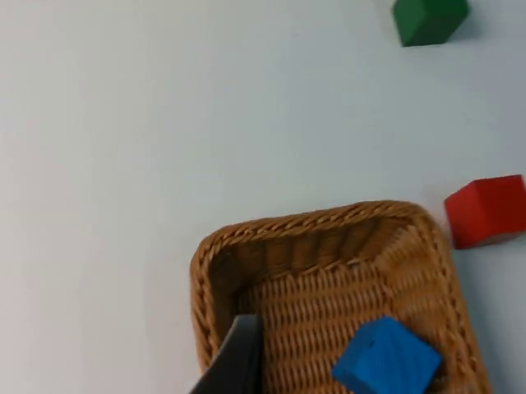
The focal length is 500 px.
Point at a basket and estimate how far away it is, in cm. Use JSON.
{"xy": [288, 226], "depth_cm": 37.5}
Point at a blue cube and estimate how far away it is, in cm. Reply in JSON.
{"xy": [385, 360], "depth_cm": 35.5}
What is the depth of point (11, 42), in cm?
46.3
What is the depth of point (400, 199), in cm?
47.2
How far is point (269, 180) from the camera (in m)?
0.458
